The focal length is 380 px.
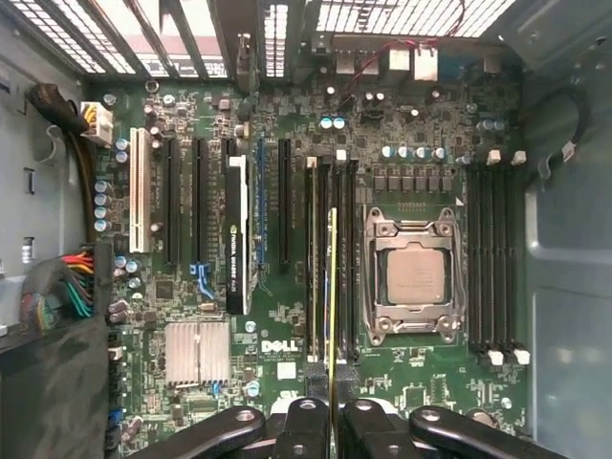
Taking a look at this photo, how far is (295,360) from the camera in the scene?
27.9 centimetres

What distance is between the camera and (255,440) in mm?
102

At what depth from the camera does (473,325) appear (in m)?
0.287

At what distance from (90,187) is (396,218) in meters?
0.221

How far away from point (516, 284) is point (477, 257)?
38 millimetres

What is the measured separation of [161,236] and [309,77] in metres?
0.160

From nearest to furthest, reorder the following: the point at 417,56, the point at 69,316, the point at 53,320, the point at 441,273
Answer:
the point at 53,320 → the point at 69,316 → the point at 417,56 → the point at 441,273

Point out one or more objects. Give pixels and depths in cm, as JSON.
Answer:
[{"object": "green motherboard", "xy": [421, 383], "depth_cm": 28.6}, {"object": "silver finned heatsink", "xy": [198, 353], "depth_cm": 26.4}, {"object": "black narrow expansion card", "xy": [236, 234], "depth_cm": 20.8}]

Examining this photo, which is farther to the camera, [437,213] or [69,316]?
[437,213]

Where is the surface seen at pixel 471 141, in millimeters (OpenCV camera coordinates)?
(130, -73, 292)

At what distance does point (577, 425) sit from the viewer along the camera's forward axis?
0.247 m

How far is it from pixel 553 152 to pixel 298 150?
182 mm

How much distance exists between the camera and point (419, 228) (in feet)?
0.926

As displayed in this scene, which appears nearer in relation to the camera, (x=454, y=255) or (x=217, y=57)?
(x=217, y=57)

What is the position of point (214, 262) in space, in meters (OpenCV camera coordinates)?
(-0.065, 0.020, 0.274)

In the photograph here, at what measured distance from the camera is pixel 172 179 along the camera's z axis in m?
0.264

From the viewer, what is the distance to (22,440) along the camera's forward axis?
0.166 meters

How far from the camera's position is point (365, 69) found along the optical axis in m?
0.270
